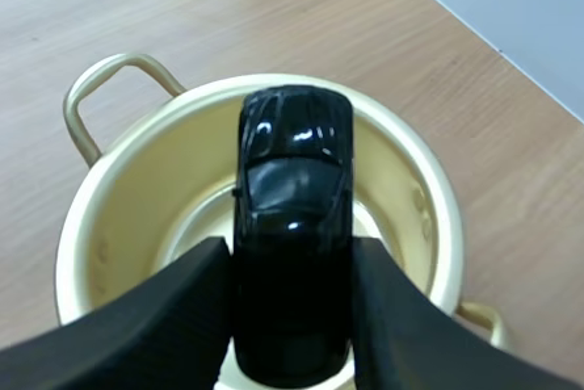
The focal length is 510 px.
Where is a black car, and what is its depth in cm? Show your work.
Location: (294, 156)
Edges: (290, 388), (294, 86)
Apparent span = sqrt((294 - 290)^2 + (388 - 86)^2) = 302 px
True span ≈ 7.0 cm
Depth = focal length * true span / apparent span = 510 * 7.0 / 302 = 11.8 cm
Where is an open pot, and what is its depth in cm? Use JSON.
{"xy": [410, 185], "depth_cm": 22.7}
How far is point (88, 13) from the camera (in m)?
0.378
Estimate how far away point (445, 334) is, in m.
0.072
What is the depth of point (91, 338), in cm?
6.9
